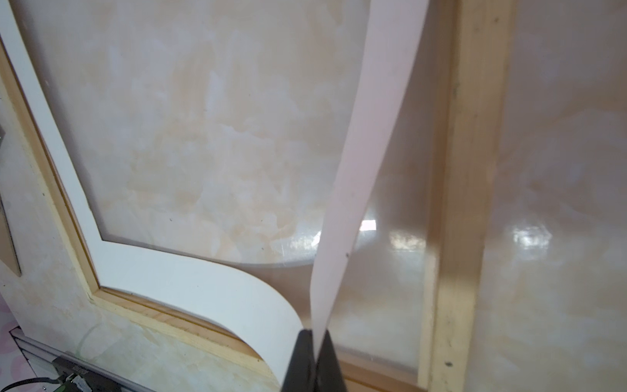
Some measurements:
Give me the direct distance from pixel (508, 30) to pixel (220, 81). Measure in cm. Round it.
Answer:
13cm
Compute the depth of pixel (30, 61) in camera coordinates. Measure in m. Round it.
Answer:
0.20m
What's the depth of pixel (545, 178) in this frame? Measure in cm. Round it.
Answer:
10cm
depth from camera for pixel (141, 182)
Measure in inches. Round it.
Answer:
8in
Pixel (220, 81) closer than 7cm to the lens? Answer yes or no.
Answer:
no
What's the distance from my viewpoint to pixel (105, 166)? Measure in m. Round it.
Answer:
0.21m
